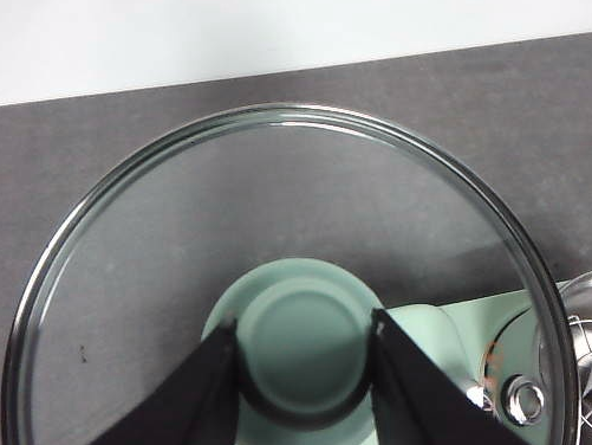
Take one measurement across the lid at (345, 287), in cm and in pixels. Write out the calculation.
True size ≈ 15.3 cm
Opposite edges: (23, 294), (552, 283)
Size in pixels = √((552 - 23)² + (294 - 283)²) = 529 px
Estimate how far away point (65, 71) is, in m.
0.564
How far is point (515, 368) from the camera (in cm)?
39.7
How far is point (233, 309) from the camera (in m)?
0.119
